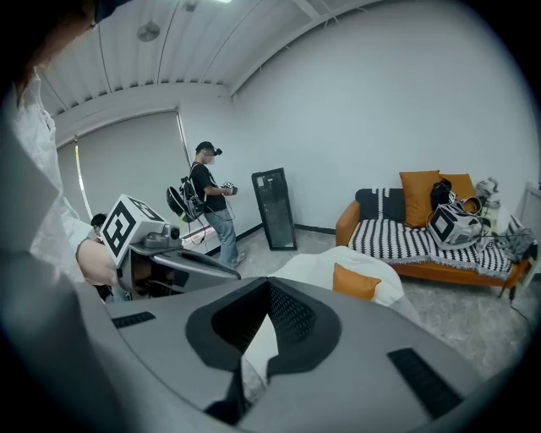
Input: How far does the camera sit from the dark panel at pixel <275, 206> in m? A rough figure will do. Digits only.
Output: 1.5
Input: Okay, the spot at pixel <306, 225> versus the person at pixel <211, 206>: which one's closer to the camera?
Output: person at pixel <211, 206>
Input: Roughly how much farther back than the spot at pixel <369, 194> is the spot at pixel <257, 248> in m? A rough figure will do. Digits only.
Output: 0.8
